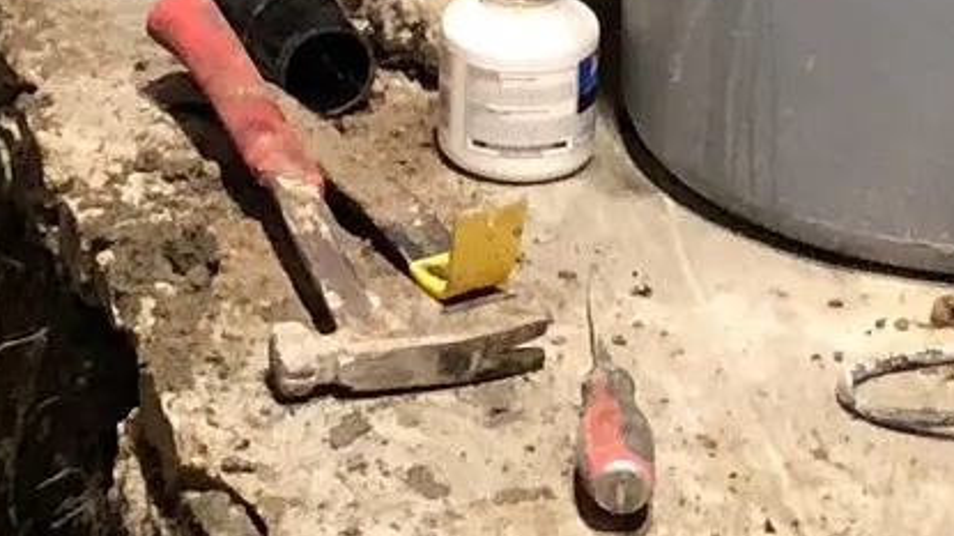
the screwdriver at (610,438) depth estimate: 7 feet
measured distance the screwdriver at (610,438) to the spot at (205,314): 1 foot
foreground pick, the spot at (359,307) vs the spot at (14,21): the spot at (359,307)
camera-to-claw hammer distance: 8 feet
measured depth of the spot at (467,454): 8 feet
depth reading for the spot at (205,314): 8 feet
